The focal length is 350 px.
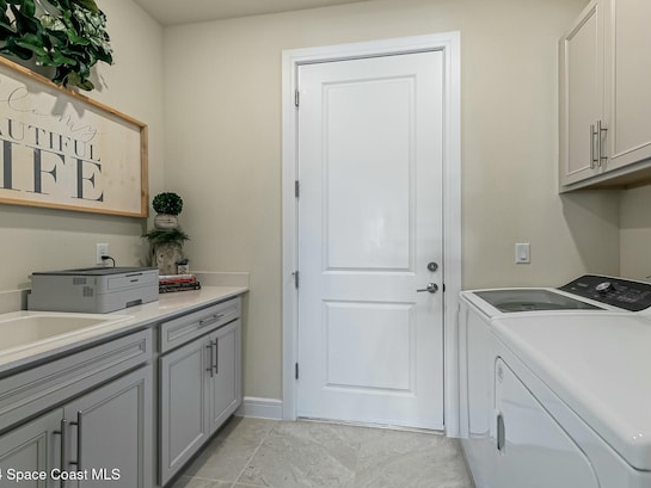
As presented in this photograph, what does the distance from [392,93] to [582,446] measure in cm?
199

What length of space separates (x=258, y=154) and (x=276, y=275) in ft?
2.66

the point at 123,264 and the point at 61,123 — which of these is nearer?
the point at 61,123

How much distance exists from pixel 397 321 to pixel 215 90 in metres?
1.96

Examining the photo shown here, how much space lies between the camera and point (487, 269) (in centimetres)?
202

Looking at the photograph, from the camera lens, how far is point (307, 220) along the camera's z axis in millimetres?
2261

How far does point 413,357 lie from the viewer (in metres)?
2.10

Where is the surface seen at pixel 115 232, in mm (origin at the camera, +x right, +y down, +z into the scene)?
(-1235, -70, 2108)

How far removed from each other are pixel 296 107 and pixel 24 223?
1542 mm

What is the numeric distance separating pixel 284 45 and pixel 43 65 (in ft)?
4.26

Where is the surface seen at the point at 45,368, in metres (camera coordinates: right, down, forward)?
(-0.82, 0.37, 1.06)

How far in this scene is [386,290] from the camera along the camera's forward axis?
215 centimetres

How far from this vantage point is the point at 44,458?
3.52ft

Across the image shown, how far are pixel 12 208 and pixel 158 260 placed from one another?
2.66 ft

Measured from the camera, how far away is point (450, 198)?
2.04 metres

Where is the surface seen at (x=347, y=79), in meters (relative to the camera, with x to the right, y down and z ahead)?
(0.14, -1.04, 2.19)

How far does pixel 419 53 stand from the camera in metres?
2.08

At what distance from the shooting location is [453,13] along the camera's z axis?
2033mm

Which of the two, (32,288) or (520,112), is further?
(520,112)

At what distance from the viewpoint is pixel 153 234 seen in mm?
2214

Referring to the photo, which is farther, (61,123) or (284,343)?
(284,343)
